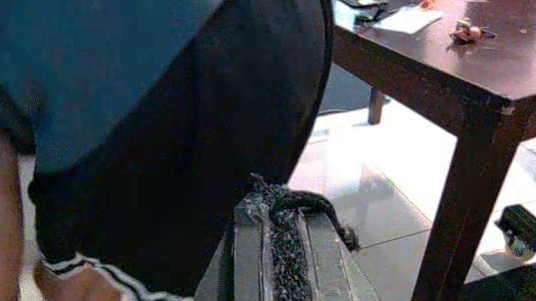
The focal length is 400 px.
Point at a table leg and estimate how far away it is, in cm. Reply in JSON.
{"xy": [489, 138], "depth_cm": 39.6}
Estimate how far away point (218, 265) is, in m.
0.079
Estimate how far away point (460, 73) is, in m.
0.426
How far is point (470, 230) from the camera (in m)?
0.465
